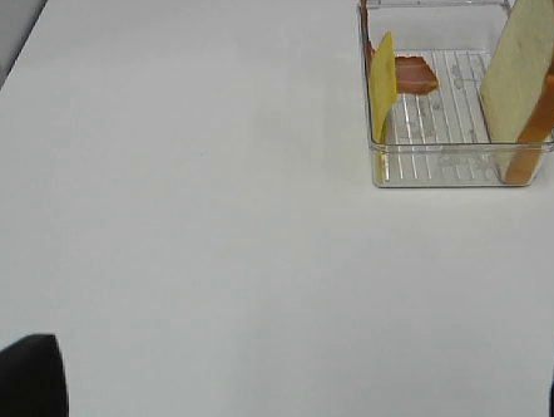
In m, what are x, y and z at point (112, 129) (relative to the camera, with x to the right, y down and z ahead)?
(-0.137, -0.066, 0.527)

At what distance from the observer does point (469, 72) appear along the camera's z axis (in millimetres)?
560

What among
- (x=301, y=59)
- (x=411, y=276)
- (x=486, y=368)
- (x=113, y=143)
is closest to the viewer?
(x=486, y=368)

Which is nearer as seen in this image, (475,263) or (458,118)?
(475,263)

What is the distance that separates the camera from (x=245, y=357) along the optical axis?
0.386 m

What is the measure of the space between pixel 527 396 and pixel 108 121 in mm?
385

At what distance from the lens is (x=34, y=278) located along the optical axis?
432 millimetres

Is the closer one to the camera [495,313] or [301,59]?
[495,313]

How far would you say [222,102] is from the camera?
546 mm

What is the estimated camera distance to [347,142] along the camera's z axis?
1.665ft

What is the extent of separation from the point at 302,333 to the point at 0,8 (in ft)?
1.391

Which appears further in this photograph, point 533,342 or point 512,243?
point 512,243

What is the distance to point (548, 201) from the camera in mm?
457

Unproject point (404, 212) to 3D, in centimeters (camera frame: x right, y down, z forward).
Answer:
(9.5, 0.3, 45.6)

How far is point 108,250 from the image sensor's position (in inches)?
17.52

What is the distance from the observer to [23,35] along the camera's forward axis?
630mm

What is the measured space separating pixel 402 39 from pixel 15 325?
16.02 inches

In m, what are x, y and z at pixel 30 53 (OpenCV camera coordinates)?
(-0.231, -0.146, 0.601)

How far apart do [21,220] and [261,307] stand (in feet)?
0.636

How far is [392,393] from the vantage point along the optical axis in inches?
14.39

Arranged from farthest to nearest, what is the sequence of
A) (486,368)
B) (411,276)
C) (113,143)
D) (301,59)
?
(301,59) > (113,143) > (411,276) > (486,368)

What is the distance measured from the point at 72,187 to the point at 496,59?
35.1 centimetres

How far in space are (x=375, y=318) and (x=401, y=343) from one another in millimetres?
24
